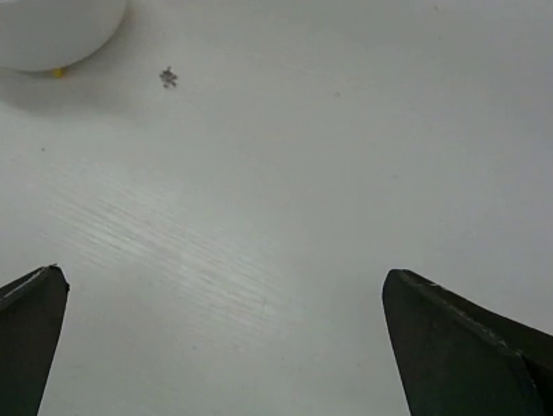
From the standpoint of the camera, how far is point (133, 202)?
1.282 feet

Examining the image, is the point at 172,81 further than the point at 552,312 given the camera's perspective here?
Yes

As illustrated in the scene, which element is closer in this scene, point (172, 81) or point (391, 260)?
point (391, 260)

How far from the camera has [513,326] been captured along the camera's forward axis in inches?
4.06

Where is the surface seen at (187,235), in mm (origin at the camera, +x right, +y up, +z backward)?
(-64, -19, -381)

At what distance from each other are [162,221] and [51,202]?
87mm

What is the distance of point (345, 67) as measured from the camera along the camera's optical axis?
451 mm

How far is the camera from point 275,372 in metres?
0.341

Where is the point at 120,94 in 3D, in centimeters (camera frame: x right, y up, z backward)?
(-12.9, 9.4, -43.5)

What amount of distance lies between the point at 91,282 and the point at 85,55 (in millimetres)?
190

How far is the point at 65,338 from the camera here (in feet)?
1.130

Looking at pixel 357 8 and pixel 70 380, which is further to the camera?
pixel 357 8

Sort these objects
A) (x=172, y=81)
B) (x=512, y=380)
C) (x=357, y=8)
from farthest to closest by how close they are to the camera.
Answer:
(x=357, y=8) > (x=172, y=81) > (x=512, y=380)

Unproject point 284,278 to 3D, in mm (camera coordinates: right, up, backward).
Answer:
(5, -47, -369)

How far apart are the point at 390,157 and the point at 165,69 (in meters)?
0.197

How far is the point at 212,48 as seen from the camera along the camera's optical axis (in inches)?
18.04

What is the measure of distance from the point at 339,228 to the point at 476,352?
28.9 cm

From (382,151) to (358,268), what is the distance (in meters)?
0.096

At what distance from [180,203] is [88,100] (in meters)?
0.126

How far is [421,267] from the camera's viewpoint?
0.375 m

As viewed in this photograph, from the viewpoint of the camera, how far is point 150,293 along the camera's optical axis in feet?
1.184

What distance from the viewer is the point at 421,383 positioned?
124mm

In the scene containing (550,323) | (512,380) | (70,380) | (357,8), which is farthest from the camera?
(357,8)
